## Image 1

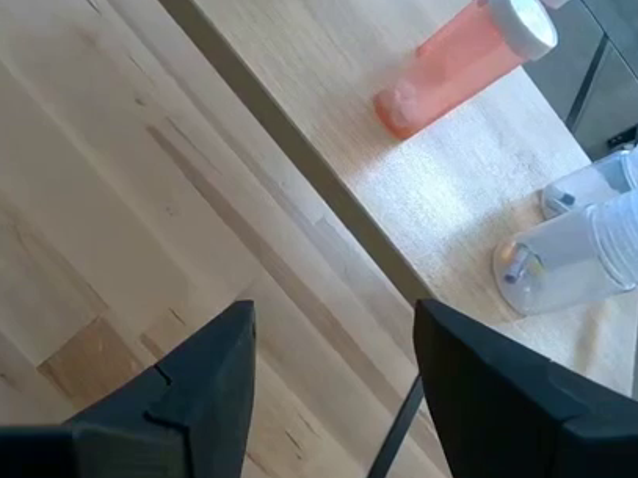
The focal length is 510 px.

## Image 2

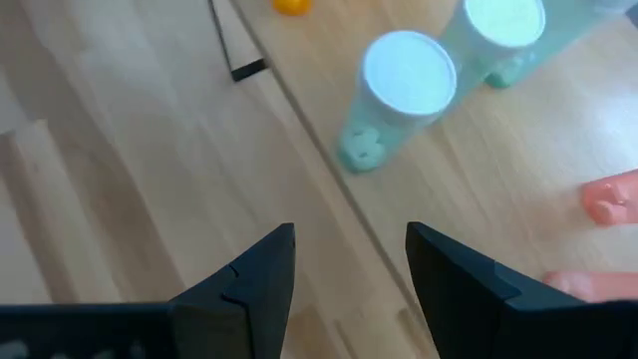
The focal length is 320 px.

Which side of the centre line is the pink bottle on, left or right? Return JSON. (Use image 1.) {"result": "right"}
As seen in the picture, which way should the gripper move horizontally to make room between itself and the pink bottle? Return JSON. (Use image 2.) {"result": "left"}
